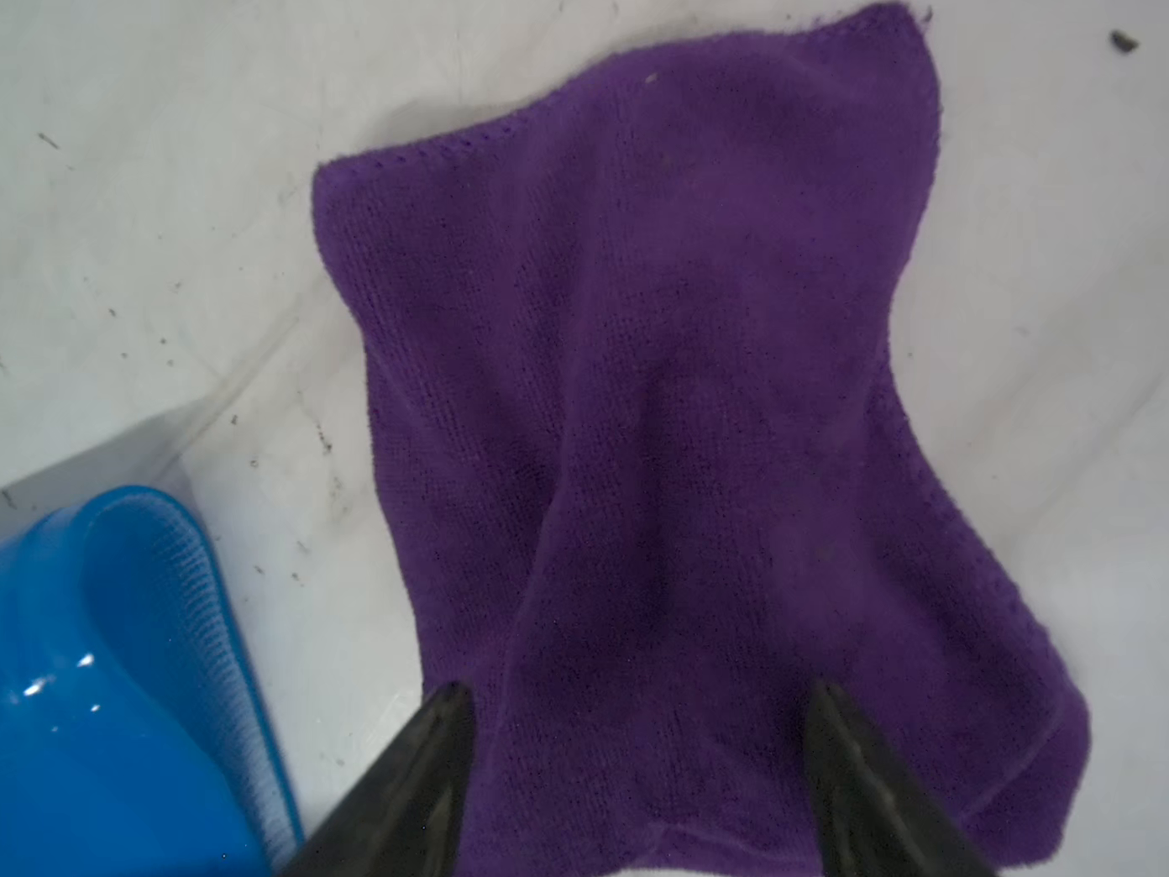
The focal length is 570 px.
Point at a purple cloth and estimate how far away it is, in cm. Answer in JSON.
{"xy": [591, 531], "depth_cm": 10.0}
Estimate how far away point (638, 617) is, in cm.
10.1
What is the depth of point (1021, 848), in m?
0.107
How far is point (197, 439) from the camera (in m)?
0.131
